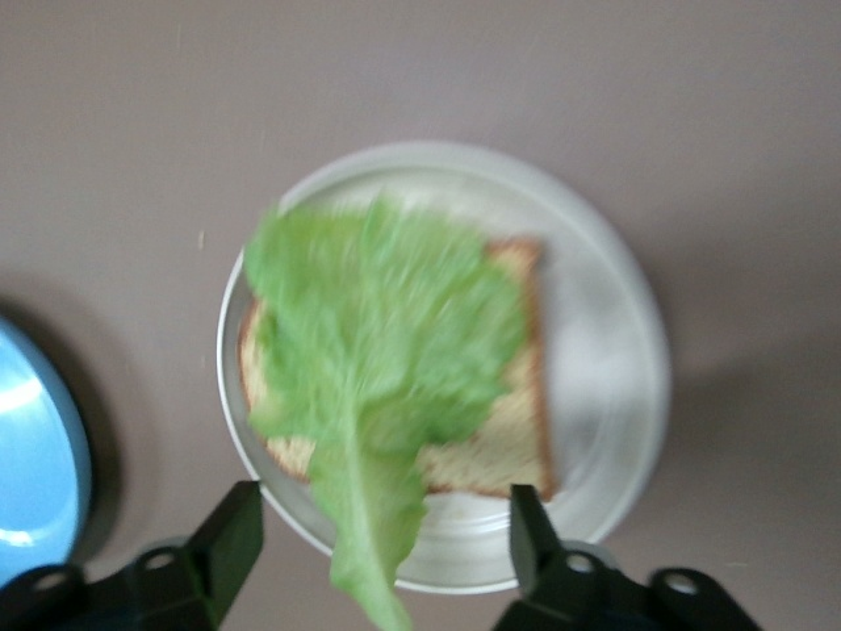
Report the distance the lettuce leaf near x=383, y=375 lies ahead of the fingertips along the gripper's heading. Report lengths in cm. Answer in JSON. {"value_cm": 3.2}
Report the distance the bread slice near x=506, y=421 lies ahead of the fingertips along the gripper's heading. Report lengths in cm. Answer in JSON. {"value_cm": 5.4}
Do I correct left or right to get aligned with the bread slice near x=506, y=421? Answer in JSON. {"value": "right"}
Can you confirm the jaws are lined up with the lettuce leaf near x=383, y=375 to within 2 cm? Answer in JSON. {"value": false}
